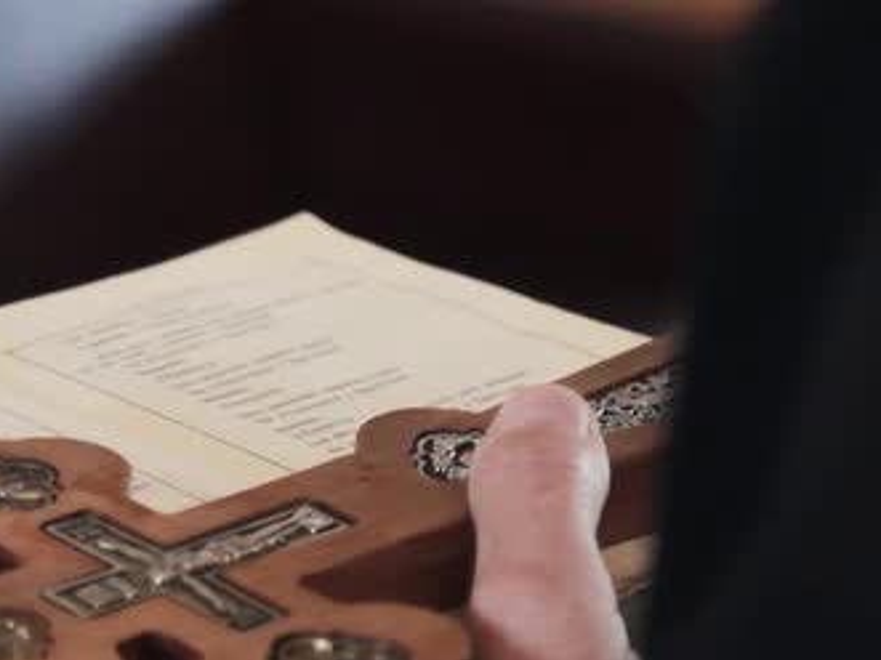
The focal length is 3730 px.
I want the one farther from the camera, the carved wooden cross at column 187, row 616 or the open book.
the open book
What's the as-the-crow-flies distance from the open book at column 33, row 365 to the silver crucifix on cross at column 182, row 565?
0.151 metres
